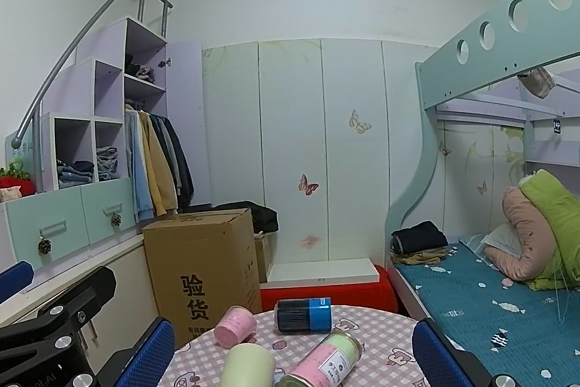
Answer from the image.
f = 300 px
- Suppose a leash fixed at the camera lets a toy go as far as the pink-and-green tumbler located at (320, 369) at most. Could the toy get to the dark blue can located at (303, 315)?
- No
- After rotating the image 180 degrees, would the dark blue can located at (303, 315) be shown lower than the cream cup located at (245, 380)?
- Yes
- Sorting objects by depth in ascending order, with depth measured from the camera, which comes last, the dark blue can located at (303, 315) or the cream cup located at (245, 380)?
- The dark blue can
